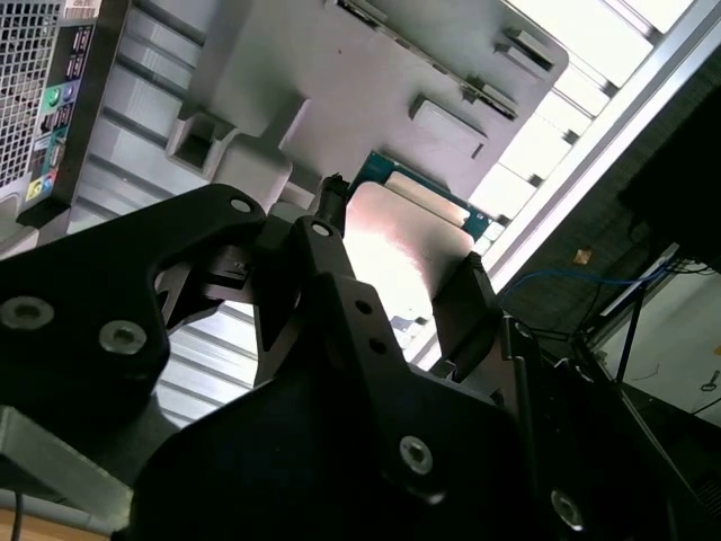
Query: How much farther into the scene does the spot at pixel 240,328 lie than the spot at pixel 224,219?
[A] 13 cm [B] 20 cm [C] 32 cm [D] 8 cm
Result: C
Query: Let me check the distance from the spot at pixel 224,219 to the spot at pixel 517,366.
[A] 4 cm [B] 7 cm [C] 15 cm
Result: B
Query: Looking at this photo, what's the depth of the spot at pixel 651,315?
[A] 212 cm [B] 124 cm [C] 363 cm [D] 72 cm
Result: B
